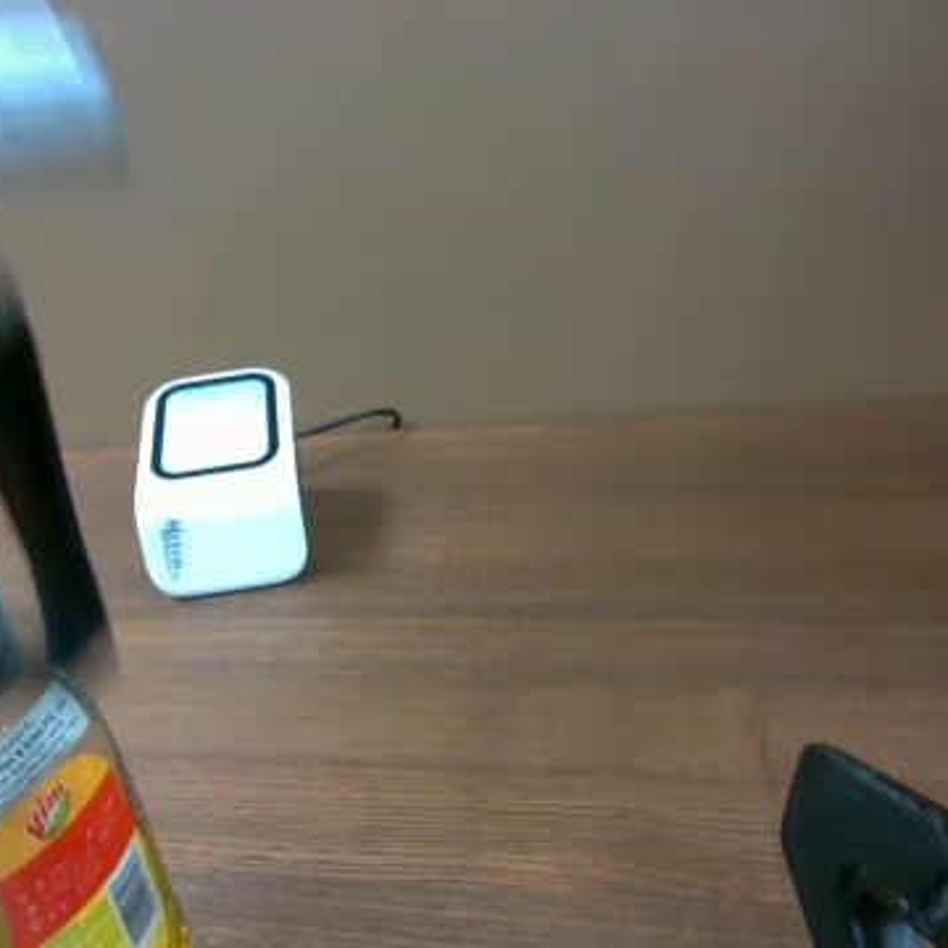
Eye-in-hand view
How far does the bottle at (x=56, y=883) sit to either side of the jaws? Round it.
left by 7 centimetres
To center the gripper's aim on the bottle at (x=56, y=883), which vertical direction in the camera picture?
down
Along the line the hand is pointing, how far ahead of the fingertips does the bottle at (x=56, y=883) lie? Round it.
about 7 centimetres
